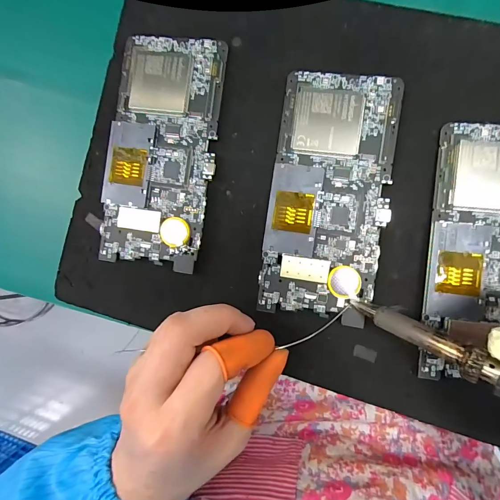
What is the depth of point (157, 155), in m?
0.211
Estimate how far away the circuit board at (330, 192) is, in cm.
20.4
